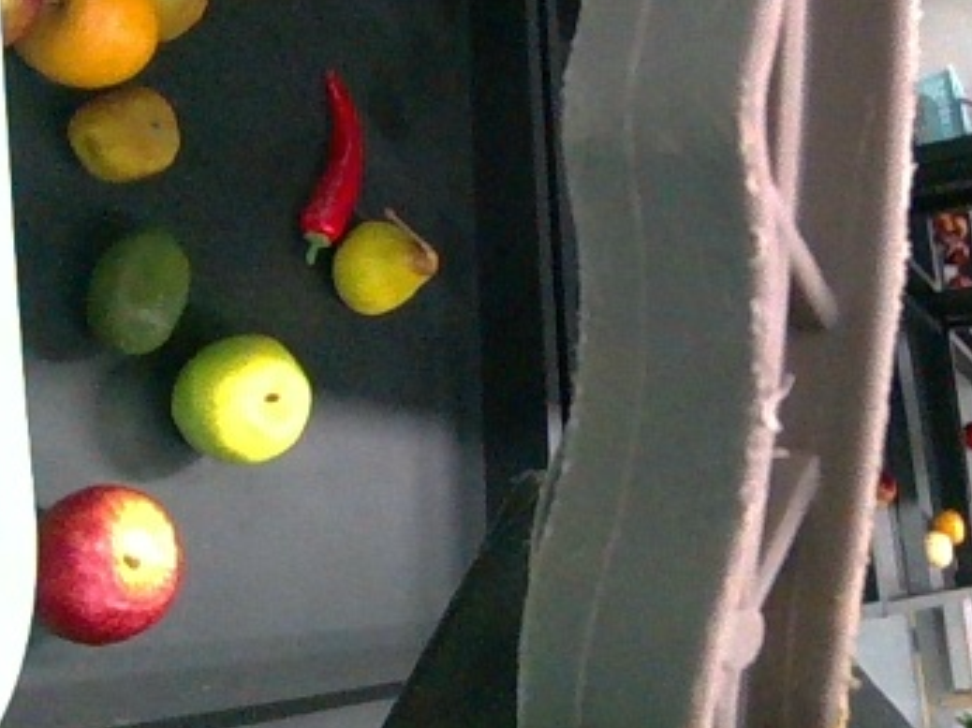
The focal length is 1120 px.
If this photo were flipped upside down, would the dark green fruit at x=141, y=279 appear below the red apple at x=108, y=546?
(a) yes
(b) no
(a)
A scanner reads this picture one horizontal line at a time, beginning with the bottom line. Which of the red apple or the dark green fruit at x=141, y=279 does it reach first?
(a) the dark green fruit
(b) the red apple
(b)
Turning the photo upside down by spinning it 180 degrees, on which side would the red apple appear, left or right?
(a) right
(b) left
(a)
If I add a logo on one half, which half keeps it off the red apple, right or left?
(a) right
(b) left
(a)
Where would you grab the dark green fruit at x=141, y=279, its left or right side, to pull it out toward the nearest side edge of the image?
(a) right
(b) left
(b)
